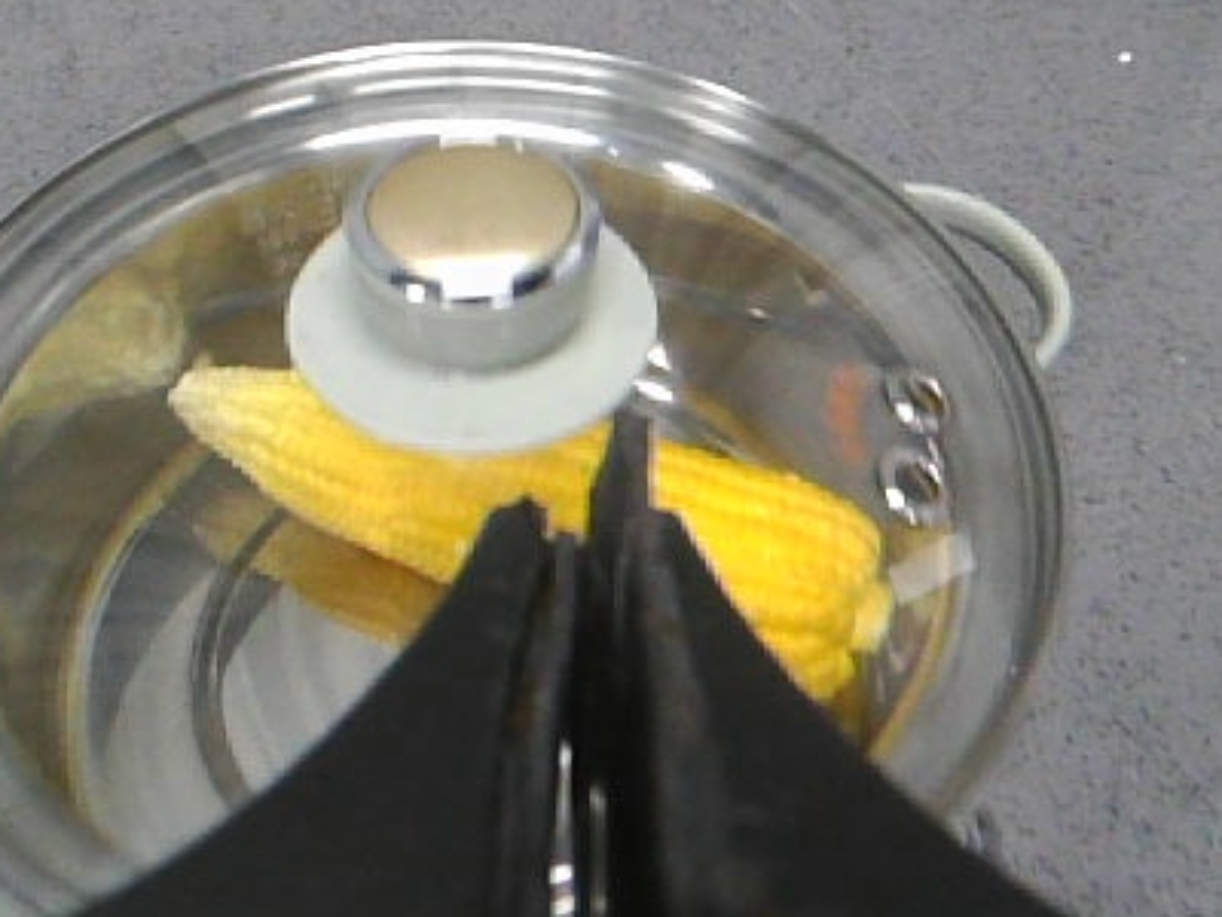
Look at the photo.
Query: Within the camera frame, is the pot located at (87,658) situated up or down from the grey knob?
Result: down
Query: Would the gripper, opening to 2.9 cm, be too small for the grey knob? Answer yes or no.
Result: Yes
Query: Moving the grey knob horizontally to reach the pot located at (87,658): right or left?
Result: left
